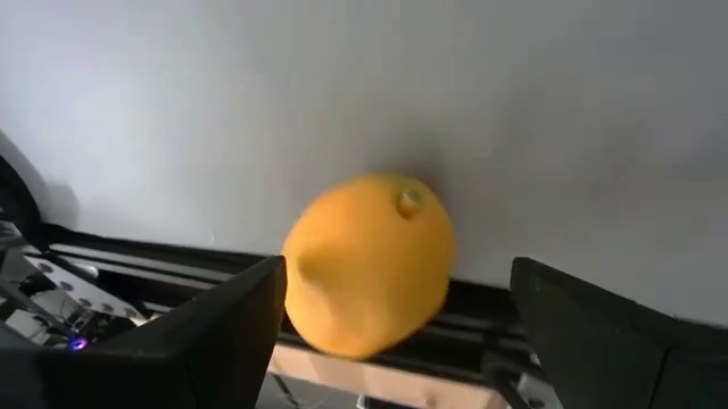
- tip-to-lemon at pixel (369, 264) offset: left 1.0 centimeters / up 0.3 centimeters / back 0.2 centimeters
